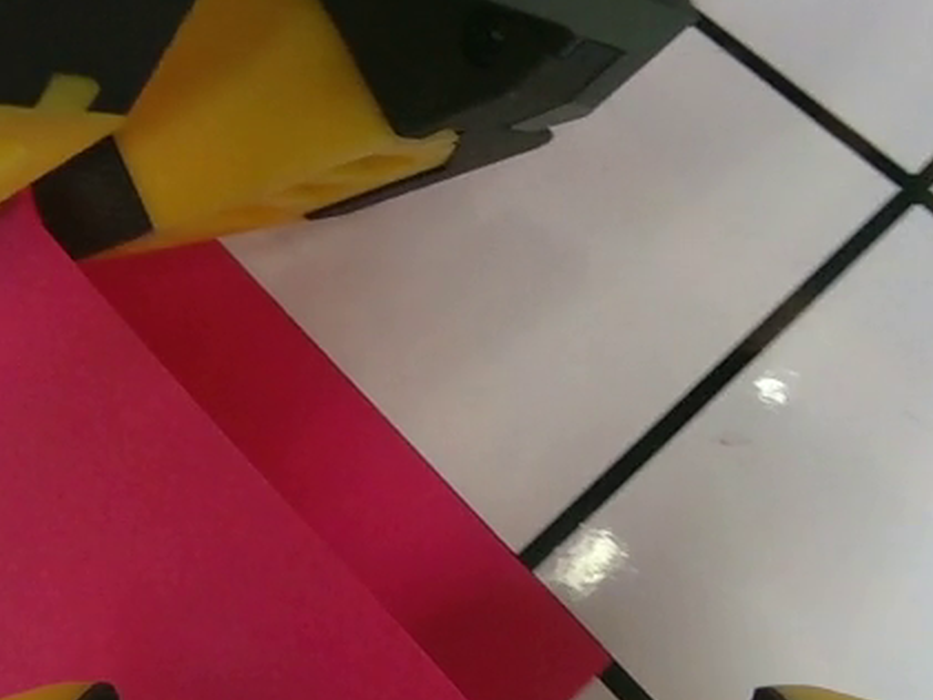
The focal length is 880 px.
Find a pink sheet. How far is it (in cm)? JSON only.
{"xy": [486, 621], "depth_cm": 14.3}
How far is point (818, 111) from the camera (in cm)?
16.3
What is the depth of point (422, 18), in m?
0.09
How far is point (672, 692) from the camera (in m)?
0.14
